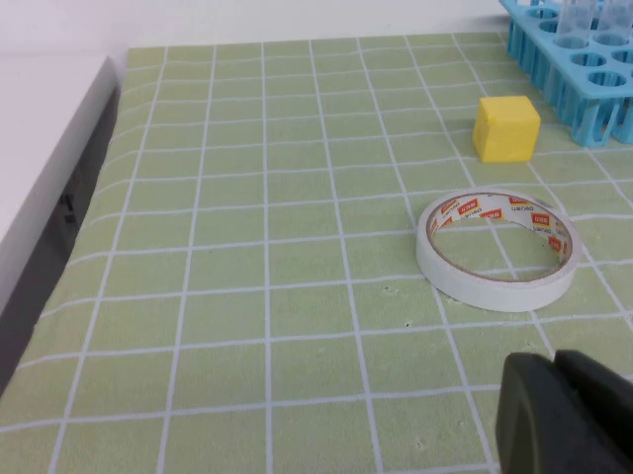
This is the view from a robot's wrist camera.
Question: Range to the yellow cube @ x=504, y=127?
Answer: 44.0 cm, roughly.

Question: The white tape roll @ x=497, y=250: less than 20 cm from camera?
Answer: no

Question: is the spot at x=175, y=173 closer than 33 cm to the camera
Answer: no

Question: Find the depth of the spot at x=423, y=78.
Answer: About 57.5 cm from the camera.

